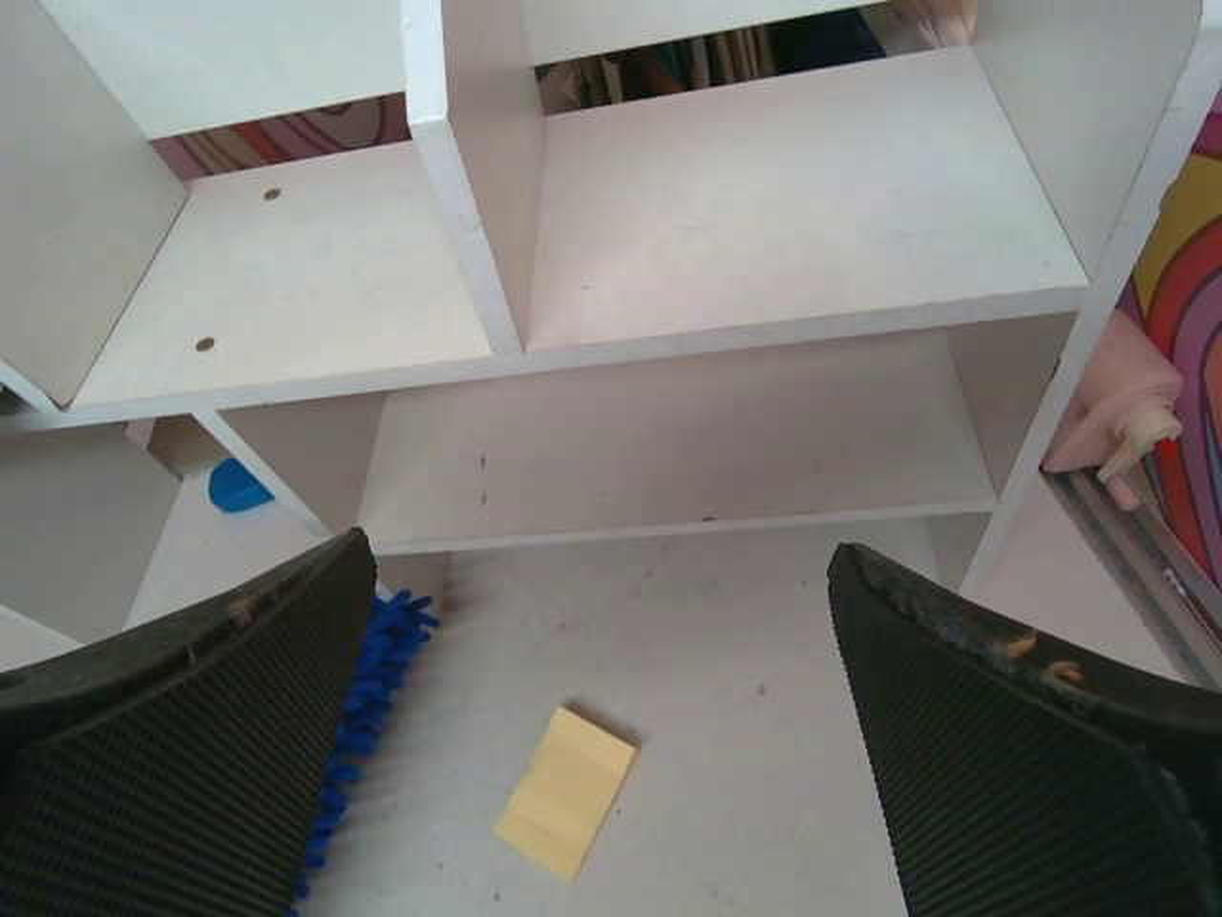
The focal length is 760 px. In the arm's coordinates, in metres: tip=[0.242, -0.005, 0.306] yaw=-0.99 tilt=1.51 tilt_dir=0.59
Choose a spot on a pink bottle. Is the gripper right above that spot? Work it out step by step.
Pink bottle: pixel (1117, 415)
Spot straight below the gripper: (721, 839)
Gap right in the picture ≈ 0.244 m
Gap up in the picture ≈ 0.201 m
Picture right, in the arm's axes = (cos(yaw), sin(yaw)) = (cos(-0.99), sin(-0.99)) = (0.549, -0.836)
Picture up, in the arm's axes = (-sin(yaw), cos(yaw)) = (0.836, 0.549)
Move = gap right * picture right + gap up * picture up = 0.244 * (0.549, -0.836) + 0.201 * (0.836, 0.549) = (0.302, -0.094) m
New position = tip + move = (0.242, -0.005) + (0.302, -0.094) = (0.544, -0.099) m
Distance to move = sqrt(0.302^2 + (-0.094)^2) = 0.316 m
Lined up (within 0.02 m)? 0.316 >= 0.02, so no
